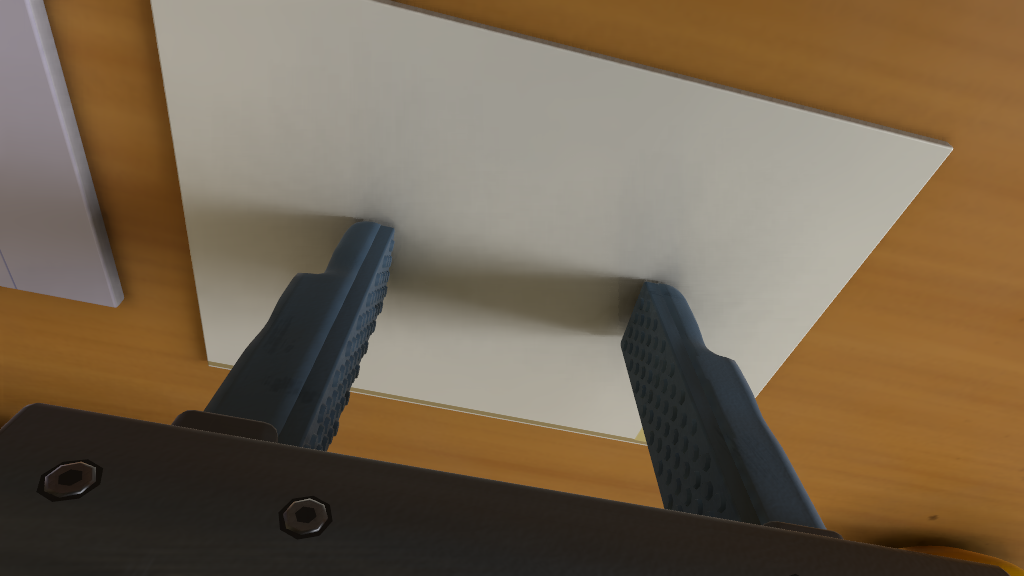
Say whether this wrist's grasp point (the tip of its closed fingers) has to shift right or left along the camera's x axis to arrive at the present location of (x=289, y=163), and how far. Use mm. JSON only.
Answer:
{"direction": "left", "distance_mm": 50}

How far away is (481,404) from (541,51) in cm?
10.9

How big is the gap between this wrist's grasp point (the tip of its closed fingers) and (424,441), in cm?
8.1

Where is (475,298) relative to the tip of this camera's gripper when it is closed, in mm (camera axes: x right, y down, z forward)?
(-10, 3, 5)

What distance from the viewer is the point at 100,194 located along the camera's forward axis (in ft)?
0.48

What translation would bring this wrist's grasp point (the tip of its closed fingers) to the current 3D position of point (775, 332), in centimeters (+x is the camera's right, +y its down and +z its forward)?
(6.9, 1.2, 0.8)

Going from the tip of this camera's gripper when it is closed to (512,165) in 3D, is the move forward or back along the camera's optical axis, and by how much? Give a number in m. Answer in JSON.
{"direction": "back", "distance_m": 0.021}

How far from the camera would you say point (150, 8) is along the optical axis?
0.12 m

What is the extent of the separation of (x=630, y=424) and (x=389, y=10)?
0.446 feet

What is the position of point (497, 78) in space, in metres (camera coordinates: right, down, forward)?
(-0.003, -0.041, 0.119)

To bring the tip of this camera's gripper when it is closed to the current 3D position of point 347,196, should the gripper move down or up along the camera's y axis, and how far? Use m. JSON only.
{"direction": "up", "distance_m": 0.021}

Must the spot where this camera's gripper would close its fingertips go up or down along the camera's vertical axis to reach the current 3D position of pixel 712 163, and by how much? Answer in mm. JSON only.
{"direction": "up", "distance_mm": 27}

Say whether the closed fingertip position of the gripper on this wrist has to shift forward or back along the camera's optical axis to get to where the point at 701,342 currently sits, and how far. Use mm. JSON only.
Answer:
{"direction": "back", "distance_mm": 22}

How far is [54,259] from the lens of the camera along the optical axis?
15.5 centimetres

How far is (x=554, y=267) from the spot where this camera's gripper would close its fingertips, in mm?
12

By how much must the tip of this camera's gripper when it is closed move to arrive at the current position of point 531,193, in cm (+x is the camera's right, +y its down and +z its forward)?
(0.4, -2.1, -1.6)

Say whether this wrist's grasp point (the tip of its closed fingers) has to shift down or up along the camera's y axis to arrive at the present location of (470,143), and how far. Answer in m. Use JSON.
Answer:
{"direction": "up", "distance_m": 0.031}

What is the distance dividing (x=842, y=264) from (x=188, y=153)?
0.500 ft

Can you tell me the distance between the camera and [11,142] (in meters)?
0.13

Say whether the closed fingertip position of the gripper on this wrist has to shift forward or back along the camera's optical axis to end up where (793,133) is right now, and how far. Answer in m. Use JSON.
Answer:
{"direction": "back", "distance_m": 0.029}
